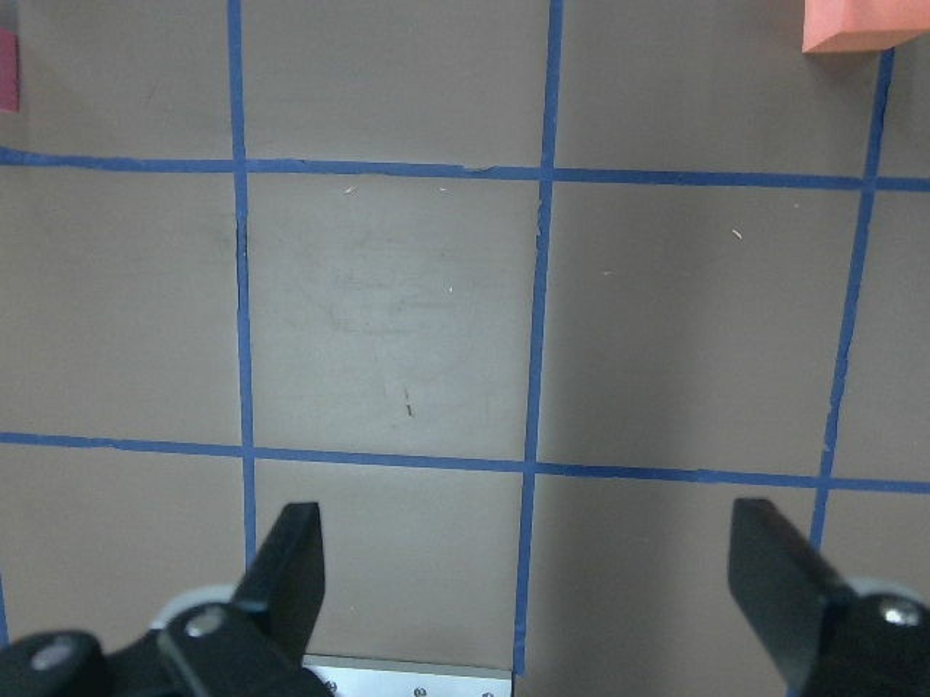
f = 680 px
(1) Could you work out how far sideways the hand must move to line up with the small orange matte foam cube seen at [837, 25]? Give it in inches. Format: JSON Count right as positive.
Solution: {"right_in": 8.4}
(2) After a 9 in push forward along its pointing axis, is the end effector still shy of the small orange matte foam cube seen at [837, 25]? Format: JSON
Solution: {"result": true}
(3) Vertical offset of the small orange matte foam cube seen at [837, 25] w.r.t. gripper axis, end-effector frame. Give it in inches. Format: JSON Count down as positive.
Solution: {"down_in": -7.3}
